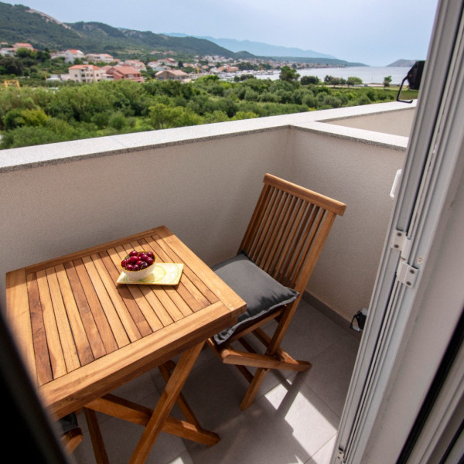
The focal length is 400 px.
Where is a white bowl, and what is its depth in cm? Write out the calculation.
Position in the image: (139, 272)
Edge pixels: (126, 275), (153, 267)
Apparent size = sqrt((153 - 126)^2 + (275 - 267)^2) = 28 px
True size: about 9.2 cm
Distance = focal length * true size / apparent size = 400 * 9.2 / 28 = 131.4 cm
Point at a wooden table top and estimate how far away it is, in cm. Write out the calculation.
Position in the image: (110, 316)
Edge pixels: (18, 344), (226, 286)
Apparent size = sqrt((226 - 18)^2 + (344 - 286)^2) = 216 px
True size: about 64.7 cm
Distance = focal length * true size / apparent size = 400 * 64.7 / 216 = 119.8 cm
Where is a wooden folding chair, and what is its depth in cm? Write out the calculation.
Position in the image: (282, 276)
Edge pixels: (240, 406), (298, 188)
Apparent size = sqrt((298 - 240)^2 + (406 - 188)^2) = 226 px
True size: about 91.6 cm
Distance = focal length * true size / apparent size = 400 * 91.6 / 226 = 162.1 cm
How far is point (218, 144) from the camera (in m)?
1.832
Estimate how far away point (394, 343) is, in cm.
95.2
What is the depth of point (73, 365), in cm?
106.9
